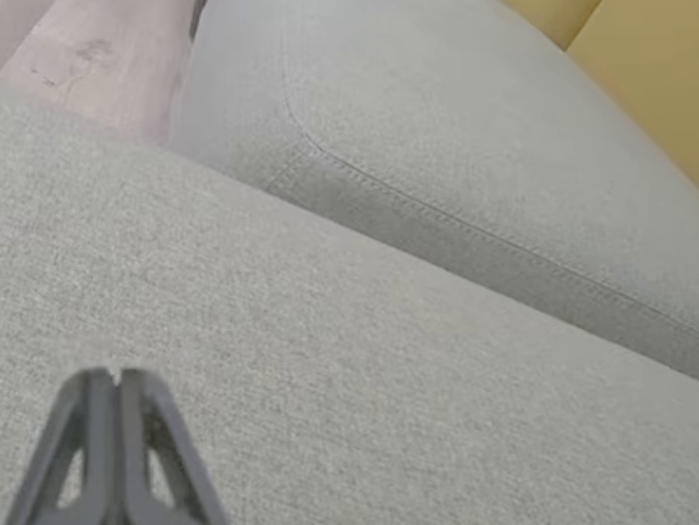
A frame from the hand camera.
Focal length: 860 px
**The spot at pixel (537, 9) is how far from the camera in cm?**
182.1 cm

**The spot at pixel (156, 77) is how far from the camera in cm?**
153.7 cm

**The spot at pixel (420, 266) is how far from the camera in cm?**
43.0 cm

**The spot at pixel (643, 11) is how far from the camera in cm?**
152.0 cm

